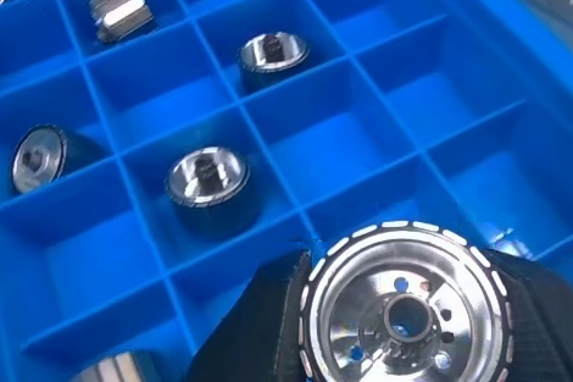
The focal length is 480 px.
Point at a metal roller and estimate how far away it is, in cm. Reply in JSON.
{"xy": [404, 325], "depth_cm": 8.4}
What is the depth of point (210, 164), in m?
0.190
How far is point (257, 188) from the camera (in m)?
0.198
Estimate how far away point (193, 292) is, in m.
0.171
